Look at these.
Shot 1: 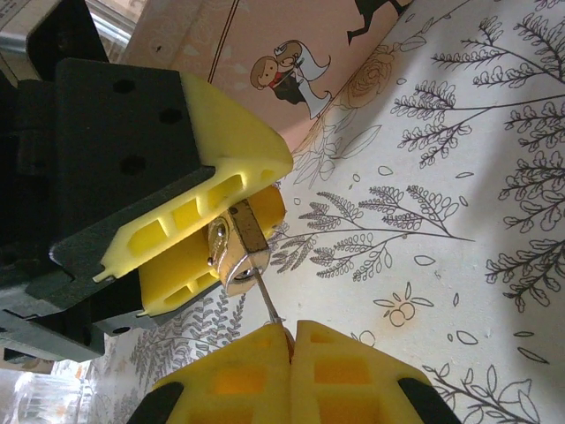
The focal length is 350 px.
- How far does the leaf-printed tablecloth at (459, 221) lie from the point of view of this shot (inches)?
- Depth: 3.8 inches.
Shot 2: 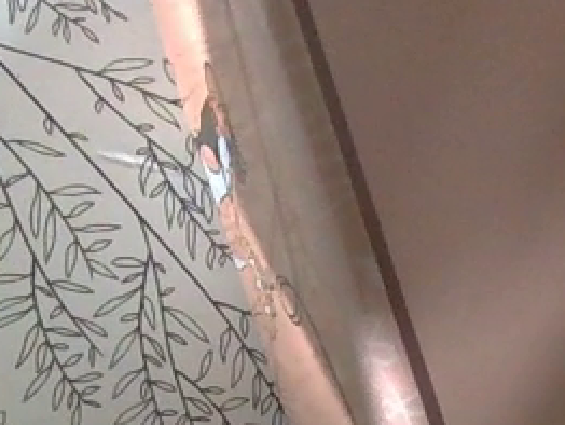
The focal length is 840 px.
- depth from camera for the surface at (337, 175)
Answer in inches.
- That's 3.2 inches.
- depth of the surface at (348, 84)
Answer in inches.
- Looks like 3.2 inches.
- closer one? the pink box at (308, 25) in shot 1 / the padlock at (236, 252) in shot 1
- the padlock
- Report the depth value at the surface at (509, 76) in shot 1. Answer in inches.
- 3.9 inches, roughly.
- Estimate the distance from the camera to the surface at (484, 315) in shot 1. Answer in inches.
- It's about 3.3 inches away.
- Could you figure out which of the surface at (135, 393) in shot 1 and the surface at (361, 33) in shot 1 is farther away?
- Farther: the surface at (135, 393) in shot 1
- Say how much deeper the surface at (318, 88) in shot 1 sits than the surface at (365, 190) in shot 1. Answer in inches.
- The surface at (318, 88) in shot 1 sits 1.2 inches further back.
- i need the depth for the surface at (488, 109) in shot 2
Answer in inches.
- It's about 3.3 inches away.
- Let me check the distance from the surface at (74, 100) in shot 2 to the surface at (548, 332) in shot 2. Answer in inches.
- About 4.2 inches, straight-line.
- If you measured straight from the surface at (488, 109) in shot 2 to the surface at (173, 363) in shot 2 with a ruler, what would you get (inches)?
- I'd say 3.6 inches.
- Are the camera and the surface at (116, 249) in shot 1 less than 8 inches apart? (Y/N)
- Y
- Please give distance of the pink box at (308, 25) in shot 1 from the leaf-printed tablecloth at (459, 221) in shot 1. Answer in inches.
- Around 3.9 inches, point to point.
